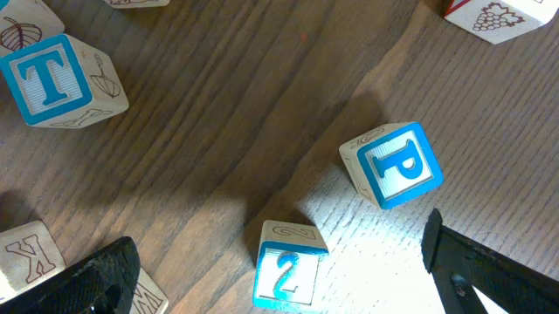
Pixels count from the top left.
1. Which way is the block at (65, 85) from the gripper, left or right? Tell me briefly.
The answer is left.
2. vertical offset of the block at (65, 85) from the tool axis in the end effector's frame? Tell me briefly.
The block at (65, 85) is 0.050 metres up.
3. How far from the camera would you say the blue-faced cube at (292, 252) is? Tell me briefly.
The depth is 0.120 metres.
